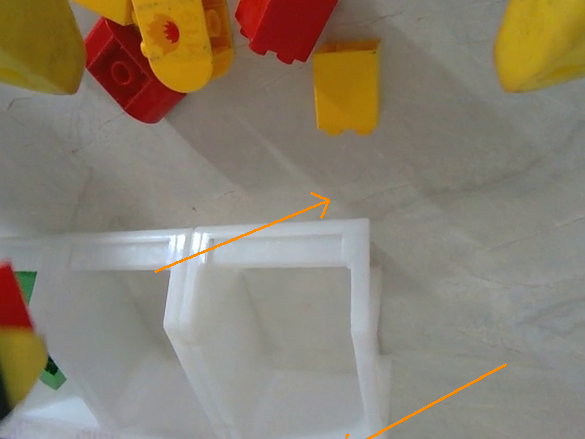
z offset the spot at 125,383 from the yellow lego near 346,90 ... 165 mm.
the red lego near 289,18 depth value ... 190 mm.
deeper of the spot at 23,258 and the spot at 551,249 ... The spot at 23,258.
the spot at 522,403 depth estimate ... 326 mm.
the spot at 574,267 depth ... 255 mm.
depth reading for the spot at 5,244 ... 338 mm.
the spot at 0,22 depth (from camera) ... 70 mm.
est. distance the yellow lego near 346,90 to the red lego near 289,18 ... 43 mm.
